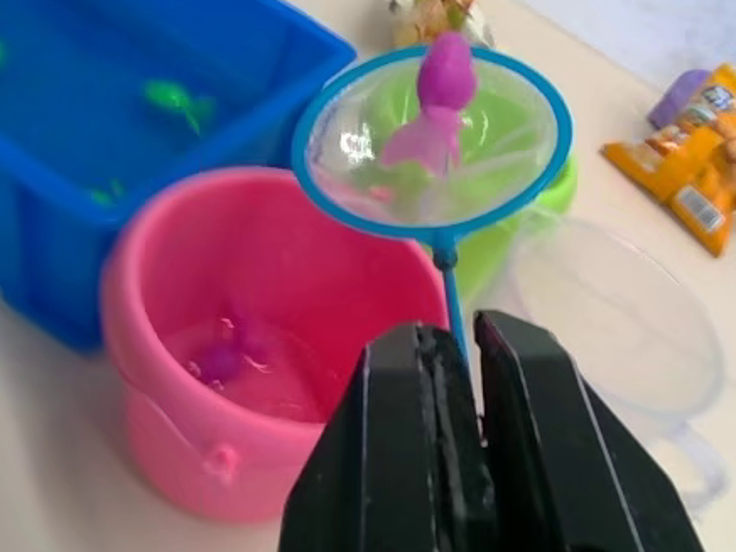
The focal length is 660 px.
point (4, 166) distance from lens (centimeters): 21.4
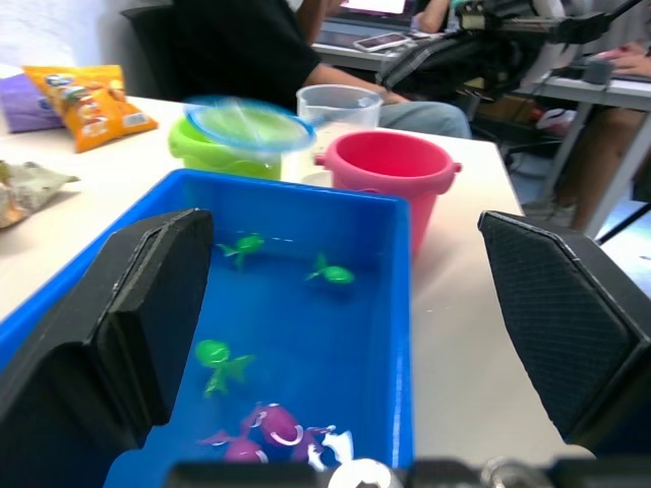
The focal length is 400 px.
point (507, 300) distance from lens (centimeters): 8.8
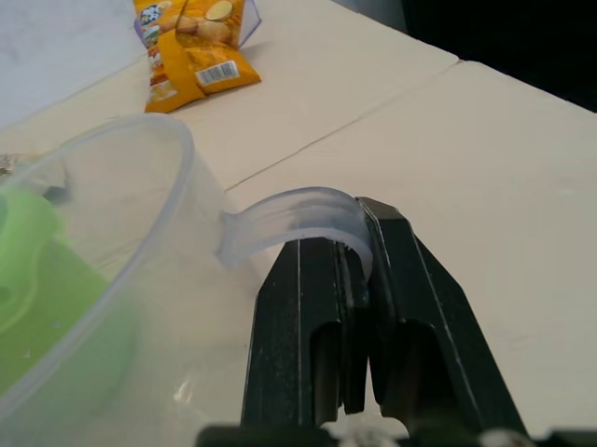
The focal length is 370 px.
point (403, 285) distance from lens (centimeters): 6.0
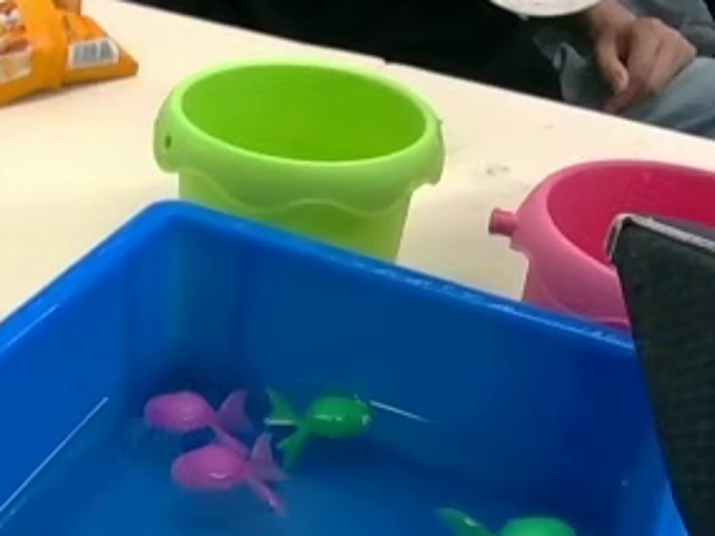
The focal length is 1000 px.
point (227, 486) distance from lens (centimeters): 31.6
